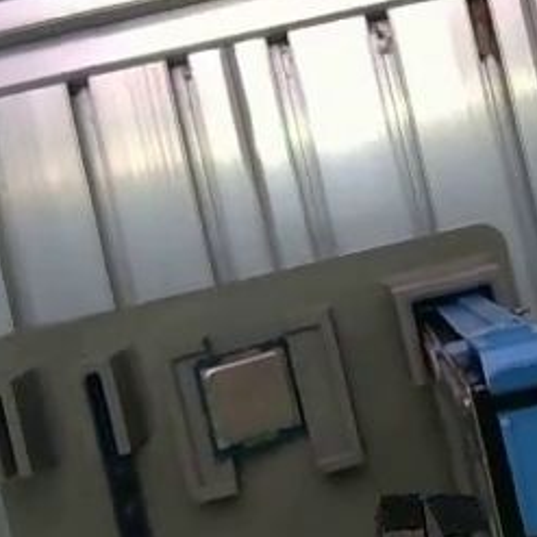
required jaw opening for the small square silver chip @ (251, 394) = 3.2 centimeters
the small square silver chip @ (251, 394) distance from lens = 31.6 centimeters
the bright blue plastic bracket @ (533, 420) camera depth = 17.6 centimeters
